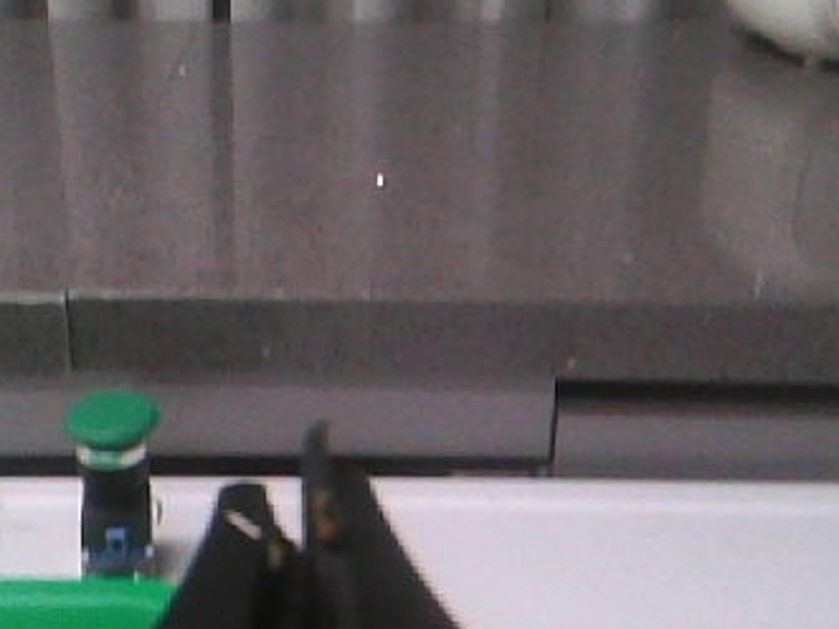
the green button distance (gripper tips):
396 mm.
